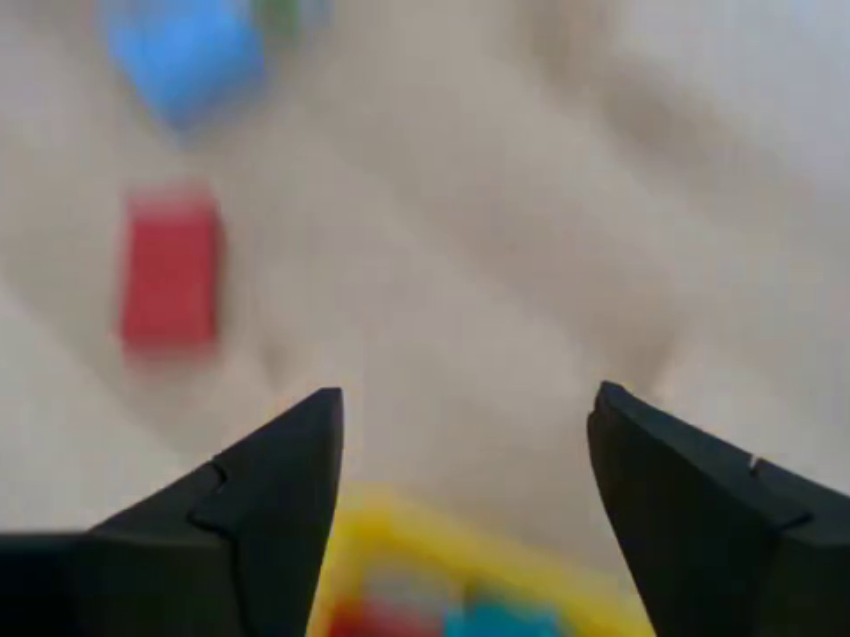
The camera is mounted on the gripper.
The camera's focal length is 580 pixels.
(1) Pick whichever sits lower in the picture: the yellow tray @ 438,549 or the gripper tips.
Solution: The yellow tray @ 438,549 is lower in the picture.
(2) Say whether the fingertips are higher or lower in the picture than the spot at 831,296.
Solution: The fingertips are lower in the picture.
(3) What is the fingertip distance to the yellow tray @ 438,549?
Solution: Looks like 12.0 cm.
